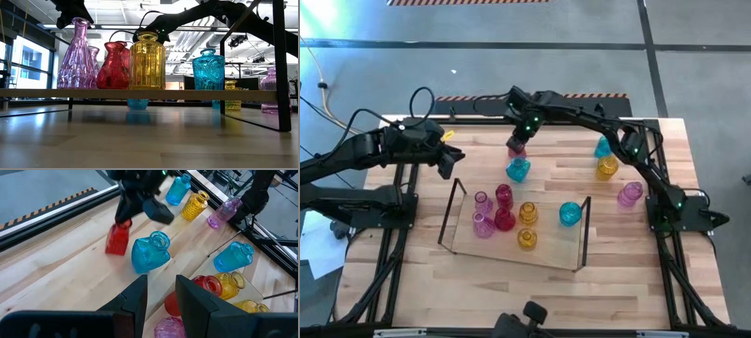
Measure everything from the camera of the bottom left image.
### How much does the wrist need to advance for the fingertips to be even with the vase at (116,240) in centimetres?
Along where the gripper points, the separation between its tips and the vase at (116,240) is 24.8 centimeters.

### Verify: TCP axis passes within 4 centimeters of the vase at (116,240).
No

